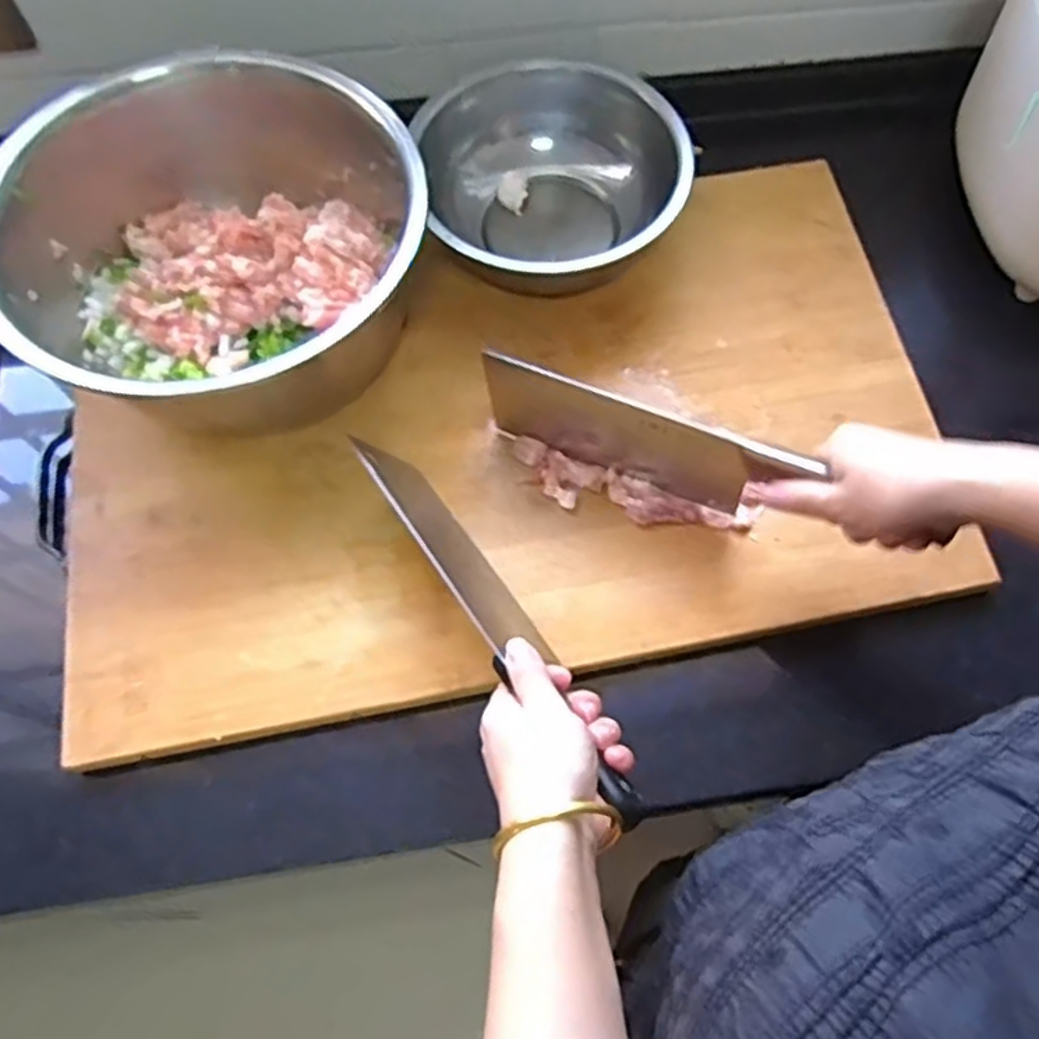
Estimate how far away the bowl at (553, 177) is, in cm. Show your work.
Edges: (425, 177), (695, 177)
Real span ≈ 20.5 cm
Span in the image = 695 - 425 = 270 px
Focal length ≈ 830 px
Depth = focal length × real span / span in the image = 830 × 20.5 / 270 = 63.0 cm
